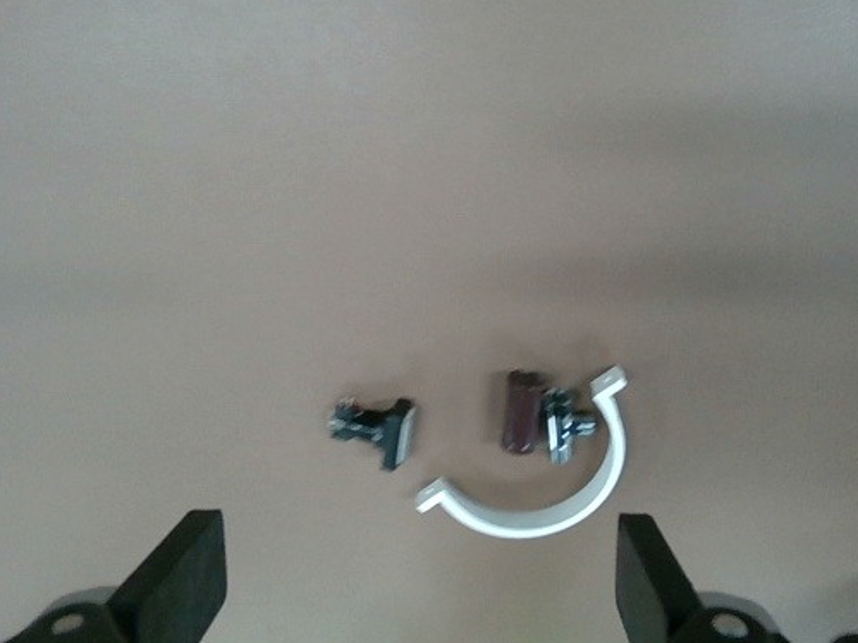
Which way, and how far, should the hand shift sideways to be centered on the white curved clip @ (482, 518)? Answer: Right by 1.0 inches.
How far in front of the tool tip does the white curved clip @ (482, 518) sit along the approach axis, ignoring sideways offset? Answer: About 14.9 inches.
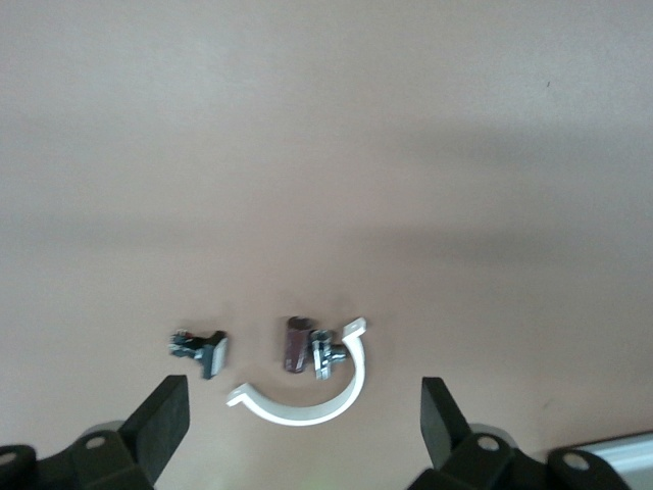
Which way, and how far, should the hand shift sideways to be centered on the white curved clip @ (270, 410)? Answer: Left by 2.5 inches.
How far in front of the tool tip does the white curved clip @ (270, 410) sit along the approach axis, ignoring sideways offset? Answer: About 12.5 inches.
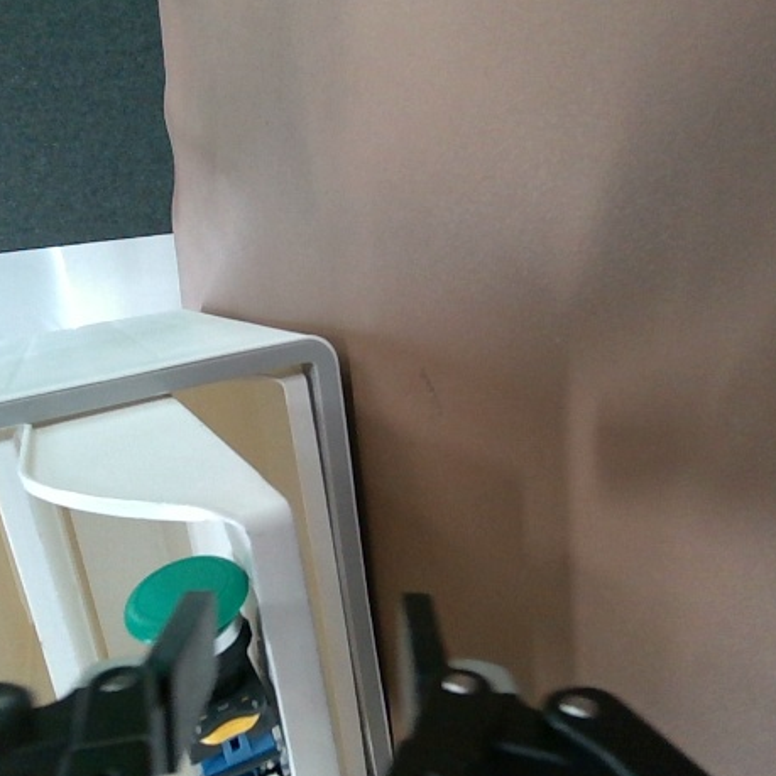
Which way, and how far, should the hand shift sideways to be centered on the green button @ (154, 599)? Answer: Left by 1.9 inches.
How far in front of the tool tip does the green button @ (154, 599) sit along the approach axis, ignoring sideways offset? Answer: About 1.4 inches.
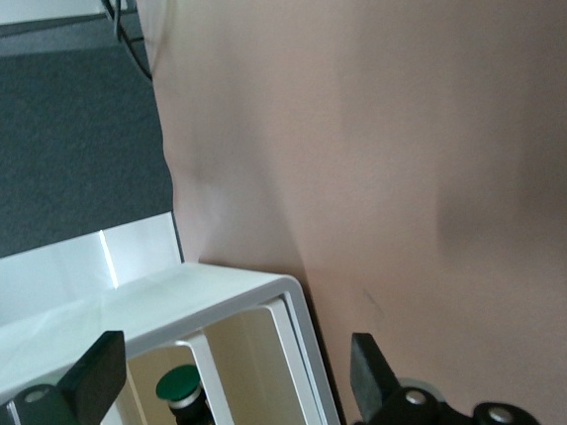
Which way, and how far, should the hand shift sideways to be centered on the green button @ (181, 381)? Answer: Left by 2.2 inches.
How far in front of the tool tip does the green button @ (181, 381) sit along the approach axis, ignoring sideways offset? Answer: About 5.4 inches.
